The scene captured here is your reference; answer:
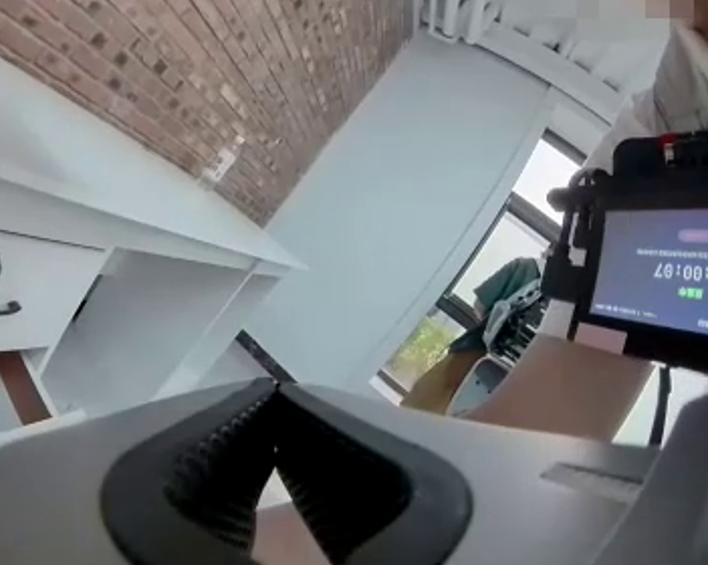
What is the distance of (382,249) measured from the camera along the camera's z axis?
6.417 ft

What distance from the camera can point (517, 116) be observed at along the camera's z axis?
1.906 meters

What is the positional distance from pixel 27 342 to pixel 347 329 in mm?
1750

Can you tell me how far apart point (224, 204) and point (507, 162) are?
1.820 m

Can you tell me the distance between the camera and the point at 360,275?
196.1cm

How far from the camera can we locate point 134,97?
64.2 cm

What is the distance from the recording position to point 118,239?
12.68 inches

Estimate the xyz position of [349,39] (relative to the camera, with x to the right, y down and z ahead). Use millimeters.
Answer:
(44, -1303, 1362)

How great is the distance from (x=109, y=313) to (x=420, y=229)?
1.736 meters

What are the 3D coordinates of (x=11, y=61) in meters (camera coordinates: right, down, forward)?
(-0.730, -0.476, 0.284)

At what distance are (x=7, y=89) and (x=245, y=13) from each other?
2.881ft

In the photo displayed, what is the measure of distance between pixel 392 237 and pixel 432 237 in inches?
9.91

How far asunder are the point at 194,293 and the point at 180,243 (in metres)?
0.437

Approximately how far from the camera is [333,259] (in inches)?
77.63

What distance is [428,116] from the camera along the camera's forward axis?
1.947m

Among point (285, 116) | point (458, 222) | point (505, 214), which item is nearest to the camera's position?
point (285, 116)

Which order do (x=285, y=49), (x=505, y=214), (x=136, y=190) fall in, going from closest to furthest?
(x=136, y=190), (x=285, y=49), (x=505, y=214)

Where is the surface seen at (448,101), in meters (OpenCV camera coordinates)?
(0.717, -1.224, 1.938)

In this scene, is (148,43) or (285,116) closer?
(148,43)

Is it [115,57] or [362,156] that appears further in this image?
[362,156]

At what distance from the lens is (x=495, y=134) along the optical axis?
6.285ft

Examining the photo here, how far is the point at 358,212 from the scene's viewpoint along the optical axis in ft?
6.463

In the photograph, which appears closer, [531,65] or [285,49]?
[285,49]
